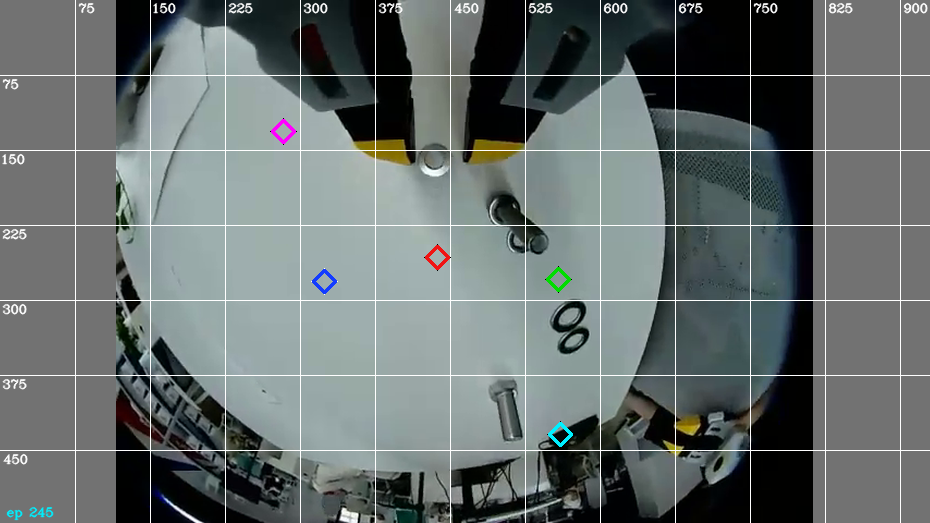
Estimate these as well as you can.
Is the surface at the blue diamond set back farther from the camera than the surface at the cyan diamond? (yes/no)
no
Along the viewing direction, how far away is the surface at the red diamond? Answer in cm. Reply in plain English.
Approximately 15.0 centimetres.
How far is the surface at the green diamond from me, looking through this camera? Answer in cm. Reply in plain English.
Around 16.2 centimetres.
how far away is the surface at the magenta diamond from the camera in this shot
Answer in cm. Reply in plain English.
About 10.4 centimetres.
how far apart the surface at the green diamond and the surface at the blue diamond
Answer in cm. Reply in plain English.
Around 17.8 centimetres.
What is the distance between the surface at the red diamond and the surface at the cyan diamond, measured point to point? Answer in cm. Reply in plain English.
Around 46.0 centimetres, point to point.
